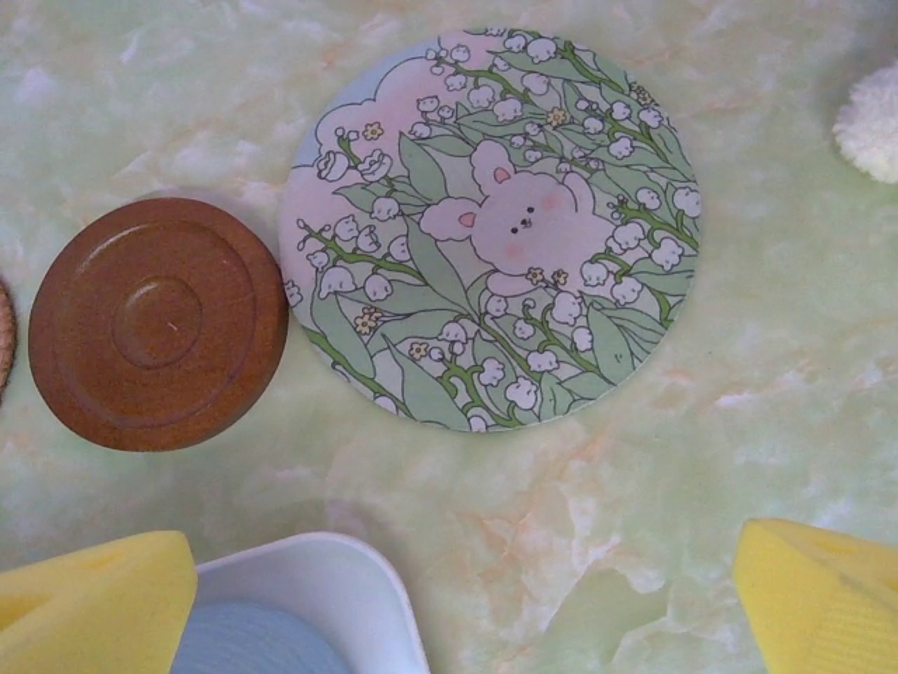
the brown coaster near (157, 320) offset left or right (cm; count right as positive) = -12.7
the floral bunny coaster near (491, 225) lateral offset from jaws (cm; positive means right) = 1.5
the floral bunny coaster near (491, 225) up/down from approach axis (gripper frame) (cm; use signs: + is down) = -1.8
